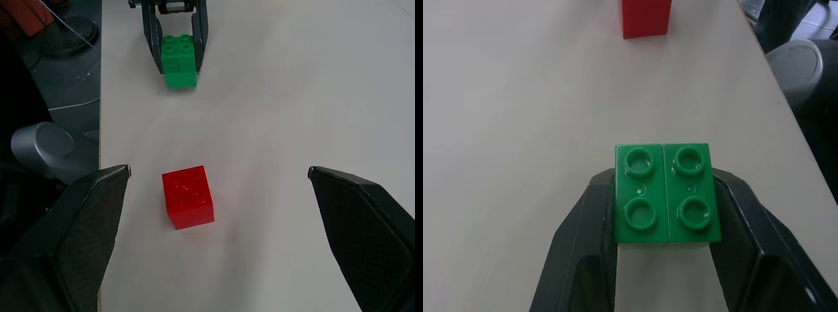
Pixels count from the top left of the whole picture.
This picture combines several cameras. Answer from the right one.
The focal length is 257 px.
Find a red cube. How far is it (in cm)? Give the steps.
Position in the image: (645, 17)
Opposite edges: (621, 19), (668, 19)
Apparent span = 668 - 621 = 47 px
Physical span ≈ 3.0 cm
Depth = focal length × physical span / apparent span = 257 × 3.0 / 47 = 16.4 cm
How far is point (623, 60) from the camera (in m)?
0.160
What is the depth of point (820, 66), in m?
0.285
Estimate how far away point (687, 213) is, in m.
0.078
